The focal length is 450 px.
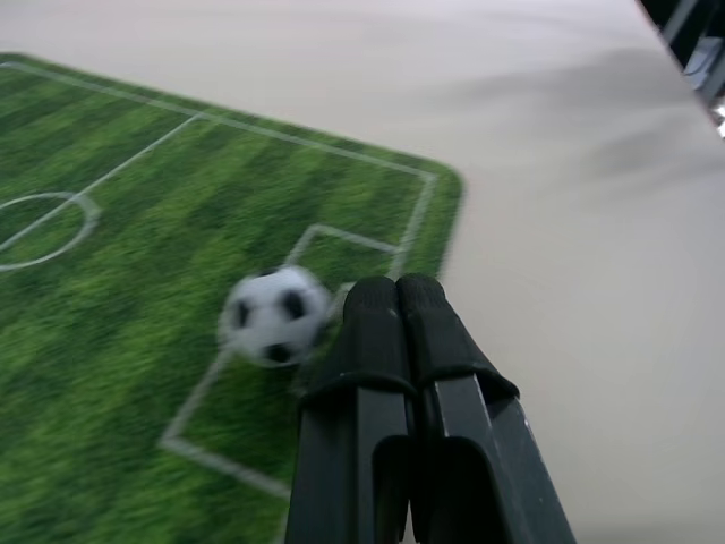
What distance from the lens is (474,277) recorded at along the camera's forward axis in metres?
0.15

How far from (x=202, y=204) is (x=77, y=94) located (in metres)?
0.11

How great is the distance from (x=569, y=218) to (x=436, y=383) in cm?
13.8

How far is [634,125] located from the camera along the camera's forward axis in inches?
9.68

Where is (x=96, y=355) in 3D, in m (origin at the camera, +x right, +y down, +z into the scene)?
(-0.067, 0.021, 0.112)

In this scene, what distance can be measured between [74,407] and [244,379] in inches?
1.53

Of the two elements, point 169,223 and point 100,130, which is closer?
point 169,223

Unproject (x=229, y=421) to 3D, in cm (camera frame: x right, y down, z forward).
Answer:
(-3.0, 3.4, 10.2)

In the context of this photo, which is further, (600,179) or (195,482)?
(600,179)

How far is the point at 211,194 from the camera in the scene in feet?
0.53

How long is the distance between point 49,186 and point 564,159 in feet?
0.71

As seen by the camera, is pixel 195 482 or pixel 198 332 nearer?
pixel 195 482

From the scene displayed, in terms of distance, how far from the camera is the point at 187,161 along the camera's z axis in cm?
17.6

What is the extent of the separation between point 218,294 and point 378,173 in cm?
8.7

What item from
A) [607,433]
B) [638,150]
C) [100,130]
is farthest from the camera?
[638,150]

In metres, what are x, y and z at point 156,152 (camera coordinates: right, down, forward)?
(-0.082, -0.049, 0.178)

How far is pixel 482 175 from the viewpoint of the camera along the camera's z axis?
0.636ft

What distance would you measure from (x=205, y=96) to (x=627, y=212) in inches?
7.90

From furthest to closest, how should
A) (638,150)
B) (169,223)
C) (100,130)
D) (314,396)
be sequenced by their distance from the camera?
(638,150)
(100,130)
(169,223)
(314,396)

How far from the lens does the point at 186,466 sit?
0.09 metres

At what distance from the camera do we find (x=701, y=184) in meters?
0.20

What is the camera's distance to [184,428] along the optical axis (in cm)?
10.1

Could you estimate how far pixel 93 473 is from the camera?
9.3 cm
